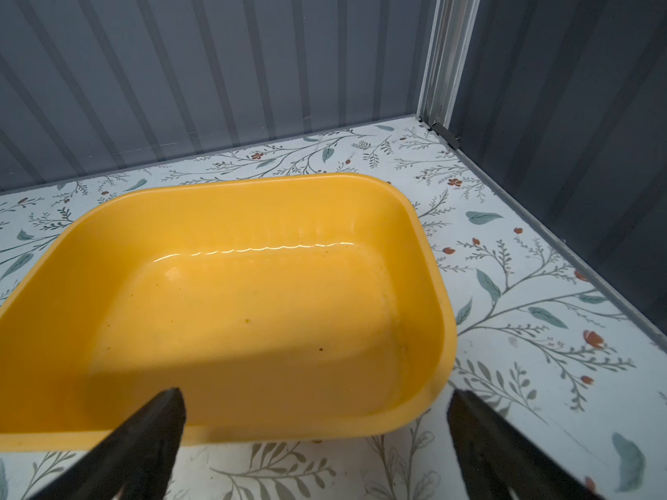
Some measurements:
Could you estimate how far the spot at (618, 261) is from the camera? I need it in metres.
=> Close to 0.249 metres.
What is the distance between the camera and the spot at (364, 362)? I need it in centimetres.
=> Close to 19.7 centimetres.
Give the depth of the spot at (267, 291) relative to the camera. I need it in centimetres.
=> Its depth is about 23.4 centimetres.
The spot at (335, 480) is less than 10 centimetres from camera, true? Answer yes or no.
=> No.
